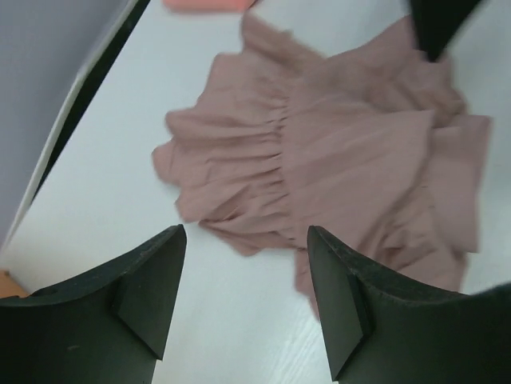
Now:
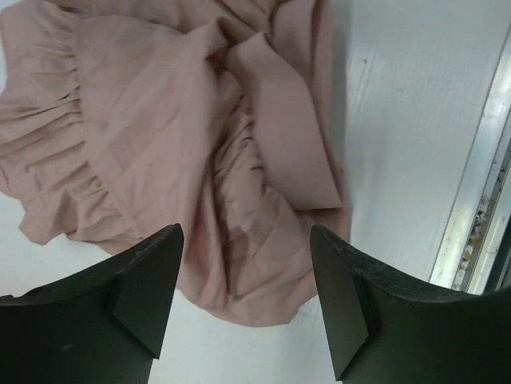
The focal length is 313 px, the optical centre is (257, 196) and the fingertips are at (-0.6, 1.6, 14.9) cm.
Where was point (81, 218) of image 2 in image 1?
[254, 208]
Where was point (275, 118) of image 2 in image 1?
[444, 180]
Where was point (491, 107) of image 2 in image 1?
out of view
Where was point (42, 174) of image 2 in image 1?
[217, 169]
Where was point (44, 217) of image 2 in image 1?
[212, 200]
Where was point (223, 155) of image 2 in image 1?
[411, 192]
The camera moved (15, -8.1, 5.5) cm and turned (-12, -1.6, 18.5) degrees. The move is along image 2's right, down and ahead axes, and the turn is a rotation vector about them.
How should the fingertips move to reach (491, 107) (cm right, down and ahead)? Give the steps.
In image 1: out of view, so can't triangulate
Depth: about 18.9 cm
Right of the camera: about 14.3 cm
Down from the camera: about -5.4 cm
Offset = (right, down, depth) - fingertips = (14.3, -5.4, 18.9) - (-0.6, 1.6, 14.9) = (14.9, -7.0, 4.0) cm
Between the fingers? no
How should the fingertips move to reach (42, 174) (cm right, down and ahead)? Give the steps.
In image 1: (217, 169)
Lens distortion: small
With the camera's turn undone = (217, 169) rotated by (12, 1.6, -18.5) degrees = (207, 116)
Shift in x = 207 - 42 = 165 px
Pixels from centre = 207 - 257 = -50 px
Depth = (focal length * move right - pixels from centre * move ahead) / shift = (313 * 15 - (-50) * 5.5) / 165 = (4695 - (-275)) / 165 = 4970 / 165 = 30.1 cm
Right of the camera: about -20.9 cm
Down from the camera: about -2.2 cm
Offset = (right, down, depth) - fingertips = (-20.9, -2.2, 30.1) - (-0.6, 1.6, 14.9) = (-20.3, -3.8, 15.2) cm
Between the fingers? no
